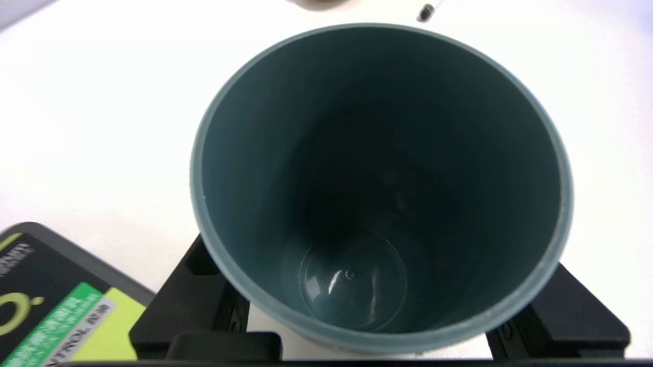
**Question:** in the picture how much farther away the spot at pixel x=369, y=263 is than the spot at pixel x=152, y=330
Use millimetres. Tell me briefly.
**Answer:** 94mm farther.

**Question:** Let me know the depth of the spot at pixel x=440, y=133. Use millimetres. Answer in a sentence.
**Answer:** That's 115mm.

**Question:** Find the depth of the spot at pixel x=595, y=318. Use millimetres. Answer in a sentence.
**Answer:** I'd estimate 75mm.

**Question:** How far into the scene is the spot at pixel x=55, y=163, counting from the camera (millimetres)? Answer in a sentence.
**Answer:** The spot at pixel x=55, y=163 sits about 219mm away.

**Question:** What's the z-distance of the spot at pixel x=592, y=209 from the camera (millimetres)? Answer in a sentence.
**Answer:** That's 177mm.

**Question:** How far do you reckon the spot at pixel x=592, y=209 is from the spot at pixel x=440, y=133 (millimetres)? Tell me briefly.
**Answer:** Estimated: 126mm.

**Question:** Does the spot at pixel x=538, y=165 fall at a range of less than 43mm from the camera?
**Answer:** no

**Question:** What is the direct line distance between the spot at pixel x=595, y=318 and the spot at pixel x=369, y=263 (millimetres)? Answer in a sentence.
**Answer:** I'd say 103mm.

